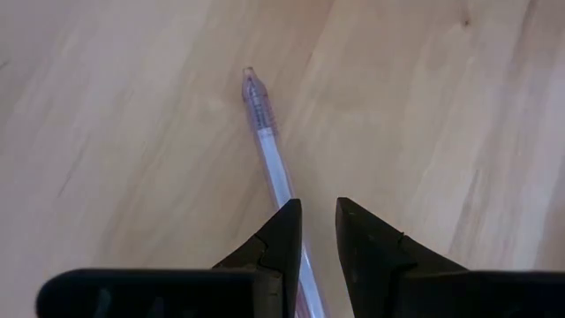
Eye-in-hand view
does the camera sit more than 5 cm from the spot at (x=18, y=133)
Yes.
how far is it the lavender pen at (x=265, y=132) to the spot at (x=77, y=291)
8.6 cm.
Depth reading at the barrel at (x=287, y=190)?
11.4 cm.
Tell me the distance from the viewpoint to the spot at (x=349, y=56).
12.3 cm.
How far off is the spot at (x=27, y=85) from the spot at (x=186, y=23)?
6.1 cm.
